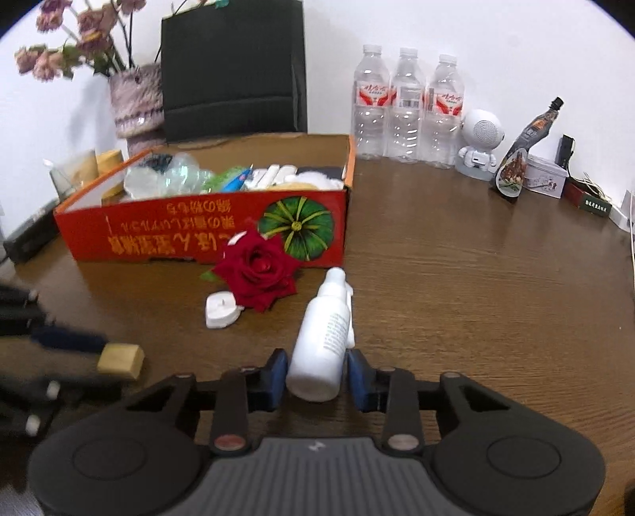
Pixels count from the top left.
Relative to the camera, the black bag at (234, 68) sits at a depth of 368mm.
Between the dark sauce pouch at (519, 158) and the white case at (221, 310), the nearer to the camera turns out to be the white case.
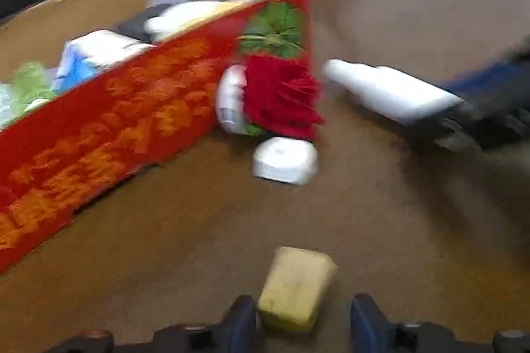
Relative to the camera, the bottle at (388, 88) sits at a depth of 245mm.
